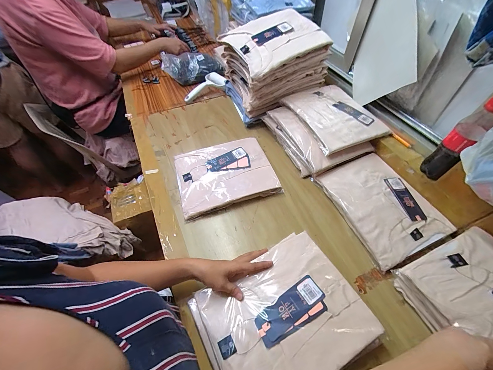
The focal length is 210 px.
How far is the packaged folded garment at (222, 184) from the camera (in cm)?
57.4
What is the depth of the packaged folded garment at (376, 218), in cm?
51.3
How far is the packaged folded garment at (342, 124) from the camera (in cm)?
61.0
